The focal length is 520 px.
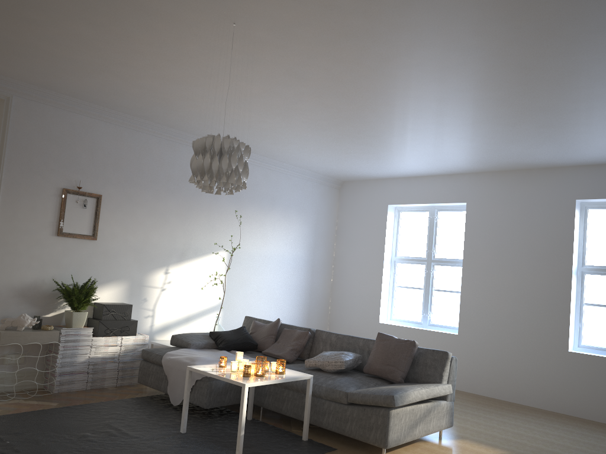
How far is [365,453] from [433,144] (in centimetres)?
324

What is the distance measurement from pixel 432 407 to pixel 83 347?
128 inches

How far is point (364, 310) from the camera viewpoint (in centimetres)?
772

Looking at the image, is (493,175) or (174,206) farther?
(493,175)

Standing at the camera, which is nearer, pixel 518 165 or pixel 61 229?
pixel 61 229

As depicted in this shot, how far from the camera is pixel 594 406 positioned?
5.62 meters

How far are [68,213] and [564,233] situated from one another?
5.36m

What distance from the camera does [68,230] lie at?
16.9 feet

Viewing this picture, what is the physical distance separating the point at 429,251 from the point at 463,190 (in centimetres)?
100

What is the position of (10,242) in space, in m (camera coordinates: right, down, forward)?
(-2.65, 0.07, 4.75)

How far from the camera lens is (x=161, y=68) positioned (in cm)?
409

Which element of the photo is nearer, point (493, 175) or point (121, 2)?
point (121, 2)

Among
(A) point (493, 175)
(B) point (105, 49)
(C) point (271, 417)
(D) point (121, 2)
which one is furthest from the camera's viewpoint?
(A) point (493, 175)

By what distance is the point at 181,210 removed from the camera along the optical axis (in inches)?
240

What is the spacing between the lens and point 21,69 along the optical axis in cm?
440

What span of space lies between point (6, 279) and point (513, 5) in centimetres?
456

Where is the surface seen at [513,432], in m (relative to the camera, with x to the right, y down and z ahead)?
(1.95, 1.83, 4.86)

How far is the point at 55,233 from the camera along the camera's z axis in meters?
5.05

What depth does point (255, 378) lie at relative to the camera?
12.6 ft

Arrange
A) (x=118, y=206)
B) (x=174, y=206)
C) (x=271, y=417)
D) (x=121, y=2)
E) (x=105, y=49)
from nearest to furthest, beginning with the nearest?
(x=121, y=2) < (x=105, y=49) < (x=271, y=417) < (x=118, y=206) < (x=174, y=206)

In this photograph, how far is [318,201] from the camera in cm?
792

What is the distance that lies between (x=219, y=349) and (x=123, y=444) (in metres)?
1.82

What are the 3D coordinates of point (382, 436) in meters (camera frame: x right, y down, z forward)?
(0.57, 1.44, 3.76)
